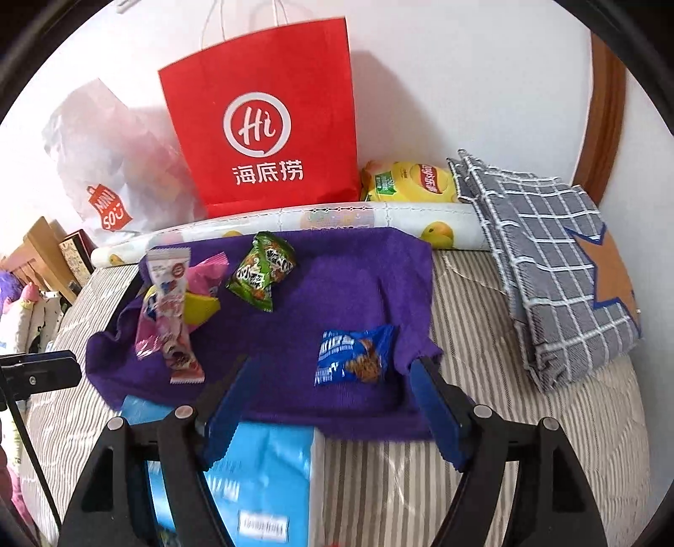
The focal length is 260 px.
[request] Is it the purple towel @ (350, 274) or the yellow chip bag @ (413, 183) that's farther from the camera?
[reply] the yellow chip bag
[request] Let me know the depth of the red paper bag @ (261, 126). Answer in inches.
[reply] 9.5in
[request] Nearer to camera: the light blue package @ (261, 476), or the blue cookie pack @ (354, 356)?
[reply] the light blue package
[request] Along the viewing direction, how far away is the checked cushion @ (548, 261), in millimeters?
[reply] 218mm
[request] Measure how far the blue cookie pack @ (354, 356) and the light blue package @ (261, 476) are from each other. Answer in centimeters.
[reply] 11.3cm
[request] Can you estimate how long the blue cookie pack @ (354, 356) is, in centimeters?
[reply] 5.9cm
